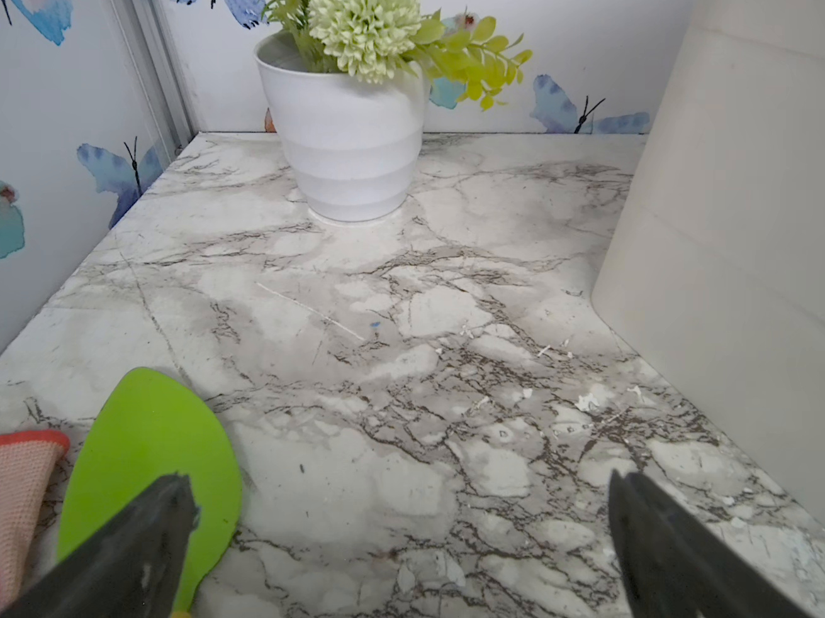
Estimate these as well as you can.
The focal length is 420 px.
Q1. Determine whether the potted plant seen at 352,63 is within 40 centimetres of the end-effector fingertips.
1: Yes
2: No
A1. 1

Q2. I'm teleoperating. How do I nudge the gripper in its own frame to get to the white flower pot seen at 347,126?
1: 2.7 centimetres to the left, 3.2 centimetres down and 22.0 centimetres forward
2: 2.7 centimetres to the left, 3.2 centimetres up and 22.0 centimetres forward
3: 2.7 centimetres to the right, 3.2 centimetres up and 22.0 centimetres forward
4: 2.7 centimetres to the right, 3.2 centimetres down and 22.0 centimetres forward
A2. 2

